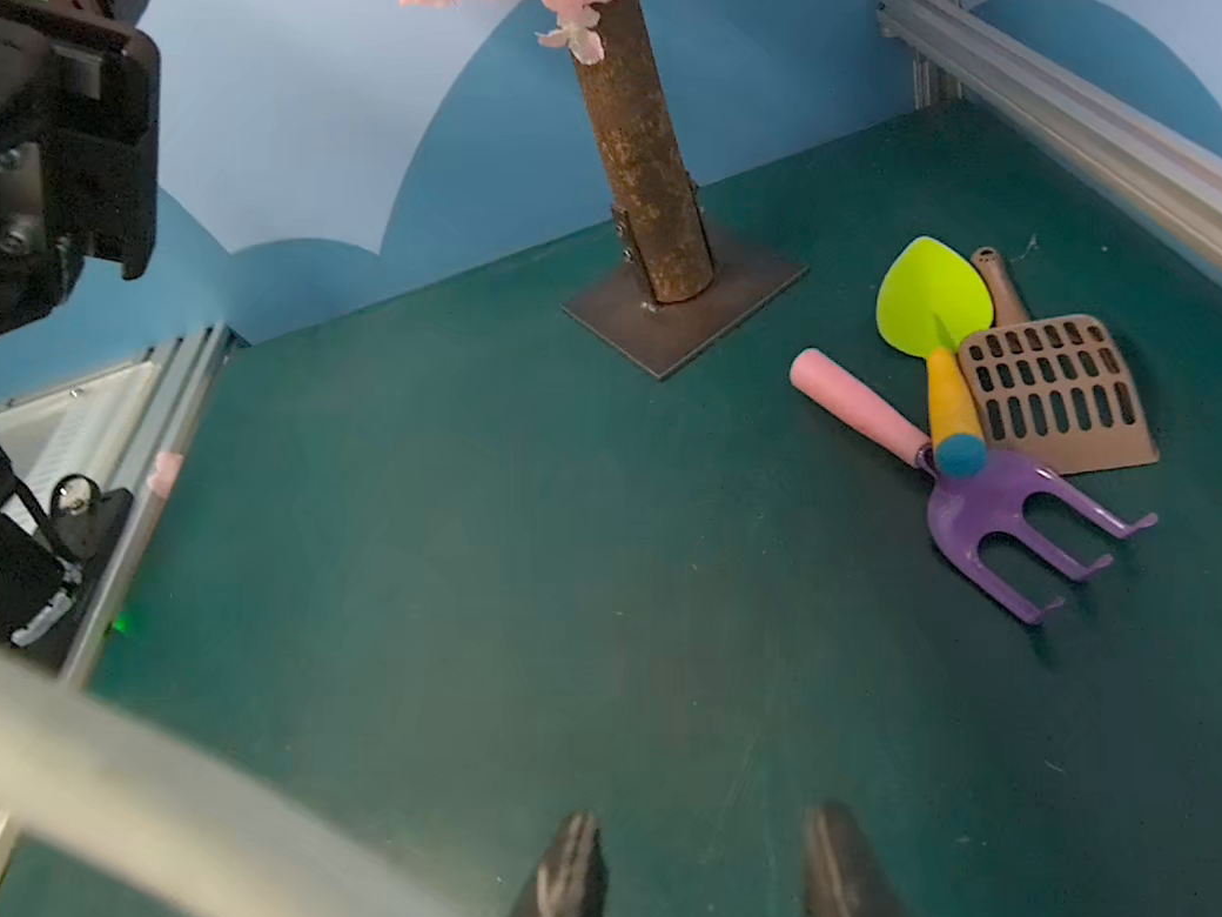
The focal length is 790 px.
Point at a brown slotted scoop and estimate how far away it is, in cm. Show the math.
Location: (1052, 385)
Opposite edges: (971, 390), (1112, 338)
Size in pixels = √((1112 - 971)² + (390 - 338)²) = 150 px
Physical size ≈ 8.0 cm
Depth = focal length × physical size / size in pixels = 790 × 8.0 / 150 = 42.1 cm
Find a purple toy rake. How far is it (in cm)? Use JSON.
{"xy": [973, 502], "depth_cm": 40.4}
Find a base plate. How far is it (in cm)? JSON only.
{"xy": [659, 335], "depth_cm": 58.9}
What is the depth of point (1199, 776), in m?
0.302
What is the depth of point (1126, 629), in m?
0.349
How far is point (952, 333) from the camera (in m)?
0.503
